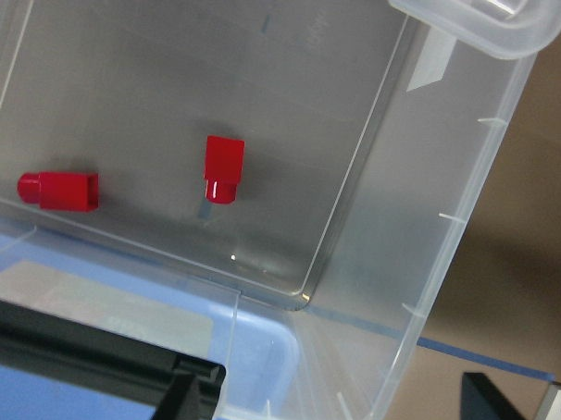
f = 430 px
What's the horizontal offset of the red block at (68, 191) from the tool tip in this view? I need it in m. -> Left 0.195 metres
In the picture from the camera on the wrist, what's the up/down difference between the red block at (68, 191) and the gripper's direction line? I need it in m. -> Up 0.063 metres
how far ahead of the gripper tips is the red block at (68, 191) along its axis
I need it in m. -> 0.187 metres
